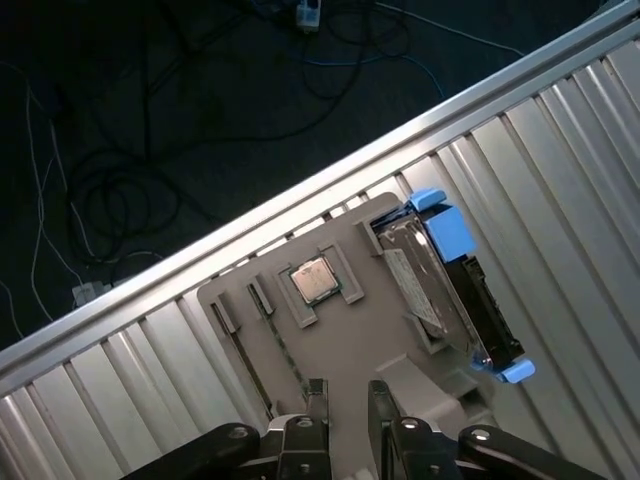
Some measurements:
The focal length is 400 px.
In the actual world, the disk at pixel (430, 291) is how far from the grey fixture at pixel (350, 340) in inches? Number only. 5.1
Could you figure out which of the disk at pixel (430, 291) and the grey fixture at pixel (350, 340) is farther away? grey fixture
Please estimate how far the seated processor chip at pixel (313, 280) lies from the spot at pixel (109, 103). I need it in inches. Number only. 45.8
